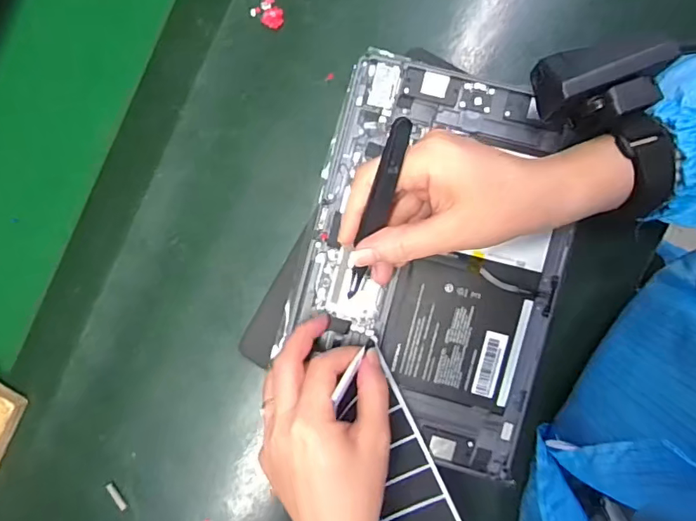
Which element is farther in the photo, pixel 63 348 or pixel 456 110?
pixel 63 348

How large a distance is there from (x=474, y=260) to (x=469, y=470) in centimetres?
13.9

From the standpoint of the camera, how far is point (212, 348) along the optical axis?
0.378 m

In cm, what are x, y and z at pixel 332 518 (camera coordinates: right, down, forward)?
(-0.9, 14.4, 28.1)

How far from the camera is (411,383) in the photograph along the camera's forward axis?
1.115 ft

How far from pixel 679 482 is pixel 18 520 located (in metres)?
0.442

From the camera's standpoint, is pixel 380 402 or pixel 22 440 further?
pixel 22 440

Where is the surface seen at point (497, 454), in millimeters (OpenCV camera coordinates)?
(100, 129, 336)

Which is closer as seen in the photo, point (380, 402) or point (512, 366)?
point (380, 402)

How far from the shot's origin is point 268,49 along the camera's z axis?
1.220 ft

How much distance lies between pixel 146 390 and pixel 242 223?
0.148 meters

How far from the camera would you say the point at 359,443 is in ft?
0.938

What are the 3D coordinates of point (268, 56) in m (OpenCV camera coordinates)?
(-0.059, -0.151, 0.372)

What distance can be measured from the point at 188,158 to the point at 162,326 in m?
0.128

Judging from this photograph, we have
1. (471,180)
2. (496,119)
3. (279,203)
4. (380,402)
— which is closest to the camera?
(471,180)

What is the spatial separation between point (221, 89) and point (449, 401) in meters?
0.275

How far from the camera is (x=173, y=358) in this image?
1.249ft

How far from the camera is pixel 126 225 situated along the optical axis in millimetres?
380

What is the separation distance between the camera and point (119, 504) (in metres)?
0.383

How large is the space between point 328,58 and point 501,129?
0.137m

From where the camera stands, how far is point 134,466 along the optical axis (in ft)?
1.259

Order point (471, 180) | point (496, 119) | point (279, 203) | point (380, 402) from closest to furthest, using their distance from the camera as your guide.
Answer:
point (471, 180) → point (380, 402) → point (496, 119) → point (279, 203)

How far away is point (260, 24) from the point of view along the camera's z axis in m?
0.370
